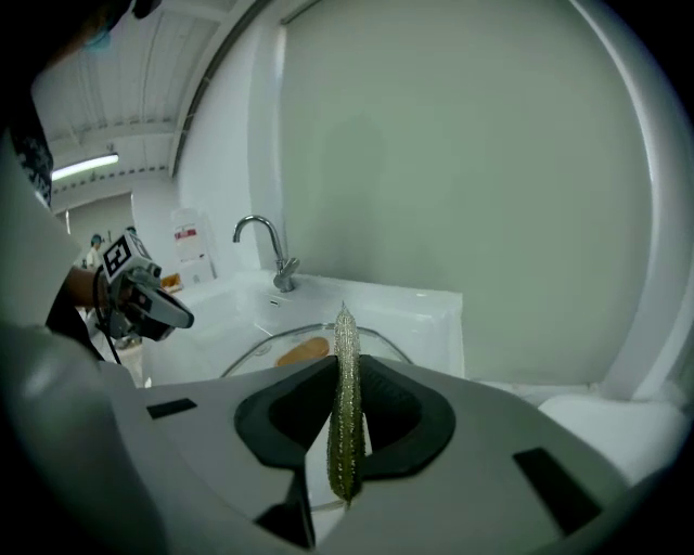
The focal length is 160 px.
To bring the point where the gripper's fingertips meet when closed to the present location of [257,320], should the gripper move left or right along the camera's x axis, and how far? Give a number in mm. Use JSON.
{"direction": "left", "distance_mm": 346}

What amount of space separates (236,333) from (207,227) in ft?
3.74

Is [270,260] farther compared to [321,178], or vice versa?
[270,260]

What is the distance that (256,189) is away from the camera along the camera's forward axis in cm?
63.2

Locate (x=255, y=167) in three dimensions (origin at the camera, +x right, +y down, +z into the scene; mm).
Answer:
(-423, -494, 604)

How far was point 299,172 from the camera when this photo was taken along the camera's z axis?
638mm

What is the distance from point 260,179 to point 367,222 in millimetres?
546

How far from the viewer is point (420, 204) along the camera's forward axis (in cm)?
44.5

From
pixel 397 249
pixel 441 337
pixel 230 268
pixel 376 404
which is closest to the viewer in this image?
pixel 376 404

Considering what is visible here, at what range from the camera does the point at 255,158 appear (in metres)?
0.59

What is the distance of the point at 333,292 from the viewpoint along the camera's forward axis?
1.603ft

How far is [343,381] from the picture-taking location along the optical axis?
10.0 cm

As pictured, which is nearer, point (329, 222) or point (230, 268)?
point (329, 222)

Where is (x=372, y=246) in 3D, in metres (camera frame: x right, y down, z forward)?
(0.084, -0.104, 0.564)

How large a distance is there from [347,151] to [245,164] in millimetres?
467

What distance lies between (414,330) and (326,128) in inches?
29.65

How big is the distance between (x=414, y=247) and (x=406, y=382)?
1.576ft

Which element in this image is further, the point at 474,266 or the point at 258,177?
the point at 258,177

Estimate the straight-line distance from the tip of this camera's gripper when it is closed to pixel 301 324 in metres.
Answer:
0.38

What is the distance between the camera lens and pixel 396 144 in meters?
0.42

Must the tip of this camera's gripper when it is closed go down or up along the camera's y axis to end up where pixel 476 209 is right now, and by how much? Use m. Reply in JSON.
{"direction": "up", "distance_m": 0.237}

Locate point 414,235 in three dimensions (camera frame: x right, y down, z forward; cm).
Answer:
(20.7, -12.6, 48.1)

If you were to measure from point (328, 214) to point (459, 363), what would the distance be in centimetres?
61.7

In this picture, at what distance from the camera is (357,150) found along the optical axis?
1.592ft

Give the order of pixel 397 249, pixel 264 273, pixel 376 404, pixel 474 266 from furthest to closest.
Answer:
pixel 264 273
pixel 397 249
pixel 474 266
pixel 376 404

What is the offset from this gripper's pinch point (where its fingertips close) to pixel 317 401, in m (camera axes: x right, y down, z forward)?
(-0.011, 0.020, -0.026)

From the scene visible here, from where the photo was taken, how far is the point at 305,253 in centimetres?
74.6
